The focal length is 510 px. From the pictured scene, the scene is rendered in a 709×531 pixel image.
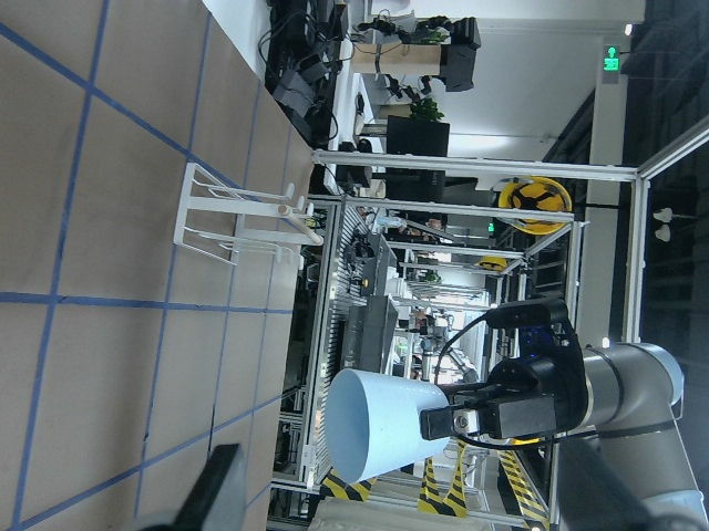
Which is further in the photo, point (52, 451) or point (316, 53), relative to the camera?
point (316, 53)

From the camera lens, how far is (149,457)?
77.6 cm

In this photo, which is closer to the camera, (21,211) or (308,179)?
(21,211)

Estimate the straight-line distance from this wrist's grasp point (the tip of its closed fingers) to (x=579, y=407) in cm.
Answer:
31.1

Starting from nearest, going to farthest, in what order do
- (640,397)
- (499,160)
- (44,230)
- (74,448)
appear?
(640,397), (44,230), (74,448), (499,160)

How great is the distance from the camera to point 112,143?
0.62 metres

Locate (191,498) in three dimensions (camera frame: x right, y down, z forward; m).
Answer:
(-0.038, 0.052, 0.116)

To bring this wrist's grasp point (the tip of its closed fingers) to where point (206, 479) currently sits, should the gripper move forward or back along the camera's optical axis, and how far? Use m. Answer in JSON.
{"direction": "back", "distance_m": 0.036}

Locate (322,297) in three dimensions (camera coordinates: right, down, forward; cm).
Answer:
(-13.7, 11.7, 202.6)

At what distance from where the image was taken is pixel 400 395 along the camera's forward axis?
0.37 metres

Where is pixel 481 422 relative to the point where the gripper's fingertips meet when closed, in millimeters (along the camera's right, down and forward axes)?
(80, 59, 225)

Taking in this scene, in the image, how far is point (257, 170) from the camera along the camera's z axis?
1.10 metres

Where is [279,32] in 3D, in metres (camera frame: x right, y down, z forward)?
(-0.187, -0.564, 1.231)

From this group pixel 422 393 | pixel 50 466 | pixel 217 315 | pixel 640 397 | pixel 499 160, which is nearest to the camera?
pixel 422 393

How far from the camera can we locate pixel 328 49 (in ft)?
4.85

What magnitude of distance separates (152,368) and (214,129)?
0.41m

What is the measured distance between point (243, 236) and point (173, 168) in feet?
0.90

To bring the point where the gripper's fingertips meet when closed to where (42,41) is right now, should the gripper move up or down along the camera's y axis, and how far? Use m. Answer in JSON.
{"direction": "up", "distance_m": 0.280}

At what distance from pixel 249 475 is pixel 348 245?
1185mm

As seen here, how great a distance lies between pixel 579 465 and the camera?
130 mm

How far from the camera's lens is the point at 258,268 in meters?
1.17

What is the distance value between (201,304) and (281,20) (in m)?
0.74

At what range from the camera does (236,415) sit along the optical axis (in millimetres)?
1122

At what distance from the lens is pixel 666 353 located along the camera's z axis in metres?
0.54

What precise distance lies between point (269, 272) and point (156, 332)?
50.2 cm

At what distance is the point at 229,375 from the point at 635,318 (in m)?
1.00

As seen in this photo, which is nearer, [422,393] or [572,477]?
[572,477]
